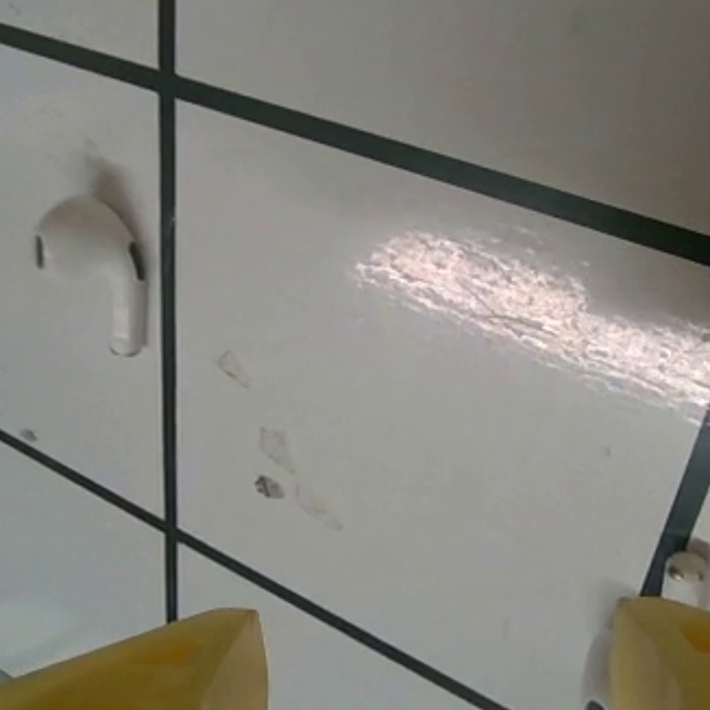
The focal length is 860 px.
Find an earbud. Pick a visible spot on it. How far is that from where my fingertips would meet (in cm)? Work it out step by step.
Where the fingertips would meet: at (434, 648), depth ≈ 9.3 cm
Earbud: at (83, 240), depth ≈ 15.6 cm
Forward = object depth − fingertip depth = 15.6 − 9.3 = 6.3 cm
Right of the fingertips ≈ -6.2 cm
Down from the fingertips ≈ -5.1 cm
Total distance = √(forward² + right² + down²) = √(6.3² + (-6.2)² + (-5.1)²) = 10.2 cm
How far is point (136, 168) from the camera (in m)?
0.155
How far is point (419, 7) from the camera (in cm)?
11.7
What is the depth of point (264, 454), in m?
0.167
